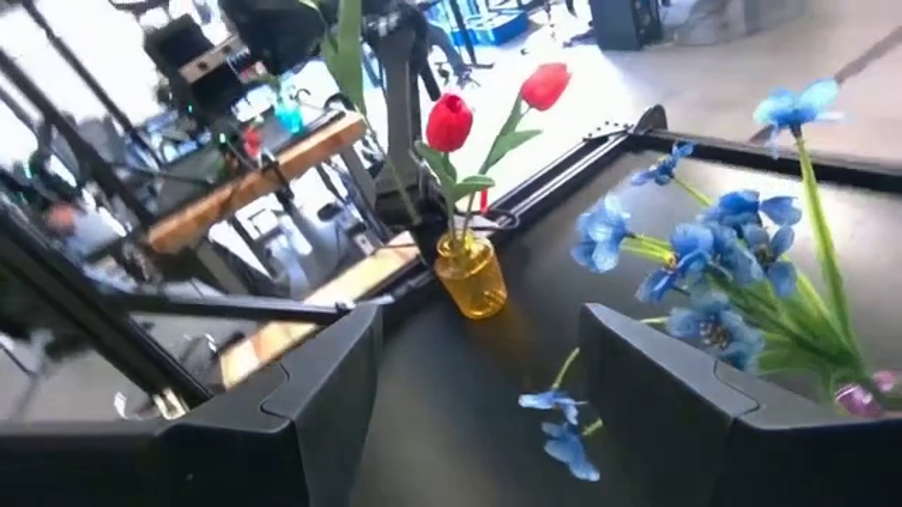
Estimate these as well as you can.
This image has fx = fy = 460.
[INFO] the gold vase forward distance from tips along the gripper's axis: 39.7 cm
